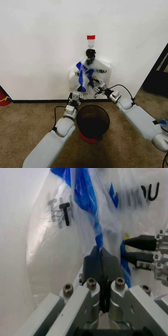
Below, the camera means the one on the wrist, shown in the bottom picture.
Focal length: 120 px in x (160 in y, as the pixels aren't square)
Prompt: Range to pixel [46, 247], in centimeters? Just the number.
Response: 20.5

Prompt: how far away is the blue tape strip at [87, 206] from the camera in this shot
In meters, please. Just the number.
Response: 0.152

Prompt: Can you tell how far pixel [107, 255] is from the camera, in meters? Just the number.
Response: 0.122

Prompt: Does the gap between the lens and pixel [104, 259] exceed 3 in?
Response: Yep.

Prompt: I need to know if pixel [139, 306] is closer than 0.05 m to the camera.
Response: Nope.

